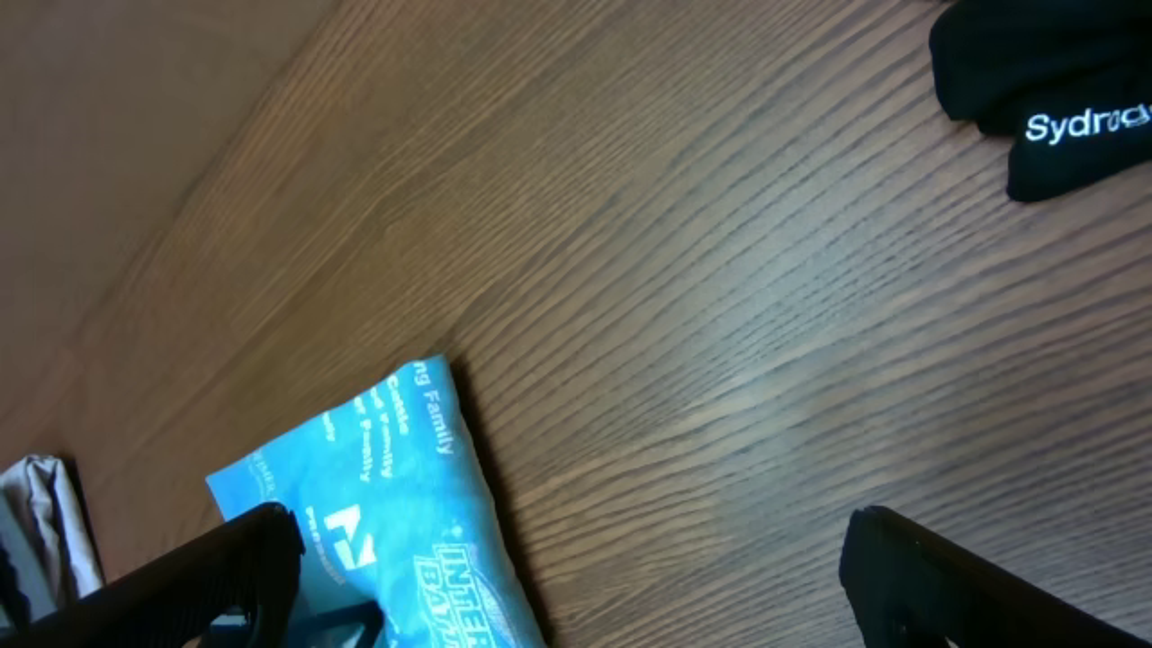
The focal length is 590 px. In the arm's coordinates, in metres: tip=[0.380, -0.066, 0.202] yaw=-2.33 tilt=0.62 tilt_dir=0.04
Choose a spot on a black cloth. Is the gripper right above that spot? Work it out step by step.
Black cloth: at (1041, 62)
Spot straight below the gripper: (771, 392)
Error right in the image ~ 0.097 m
Error up in the image ~ 0.128 m
Image right, in the arm's axes = (cos(yaw), sin(yaw)) = (cos(-2.33), sin(-2.33)) = (-0.688, -0.725)
Image up, in the arm's axes = (-sin(yaw), cos(yaw)) = (0.725, -0.688)
Move = error right * image right + error up * image up = 0.097 * (-0.688, -0.725) + 0.128 * (0.725, -0.688) = (0.026, -0.158) m
Target = tip + move = (0.380, -0.066) + (0.026, -0.158) = (0.406, -0.224) m
Length of the move = sqrt(0.026**2 + (-0.158)**2) = 0.160 m
Lined up (within 0.02 m)? 0.160 >= 0.02, so no
